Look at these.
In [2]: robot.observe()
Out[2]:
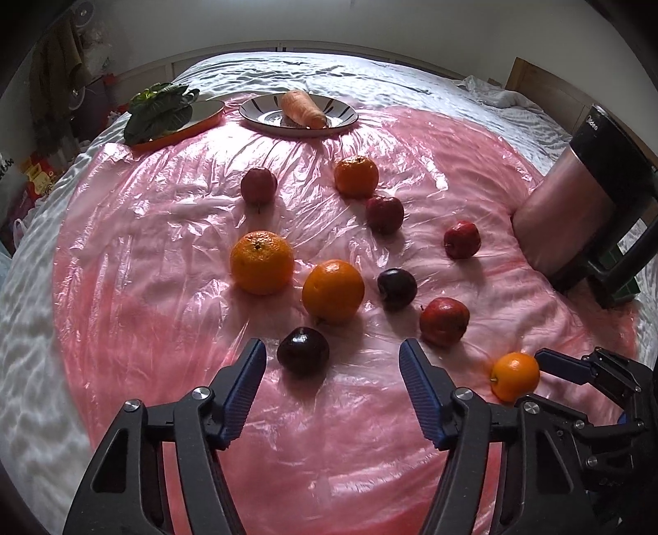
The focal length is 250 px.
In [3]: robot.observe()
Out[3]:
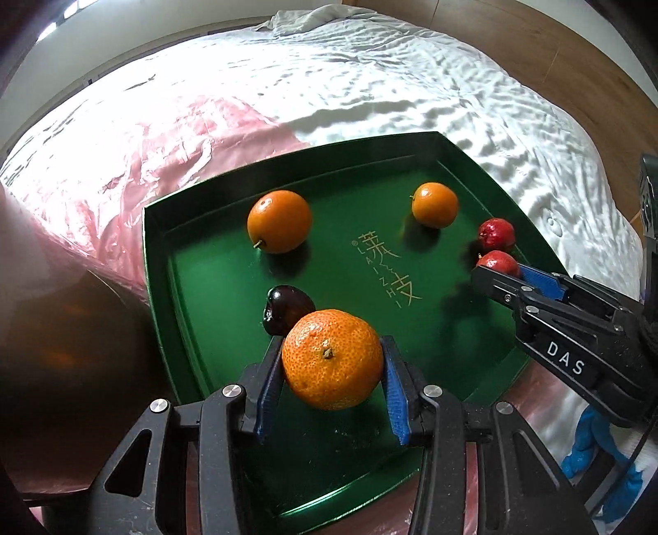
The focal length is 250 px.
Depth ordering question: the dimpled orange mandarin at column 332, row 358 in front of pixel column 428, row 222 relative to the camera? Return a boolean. True
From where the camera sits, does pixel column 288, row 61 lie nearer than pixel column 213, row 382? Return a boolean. False
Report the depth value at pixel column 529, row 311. 84 millimetres.
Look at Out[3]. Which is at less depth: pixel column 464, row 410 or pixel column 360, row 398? Pixel column 464, row 410.
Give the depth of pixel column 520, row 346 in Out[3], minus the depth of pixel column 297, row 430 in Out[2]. -29 millimetres.
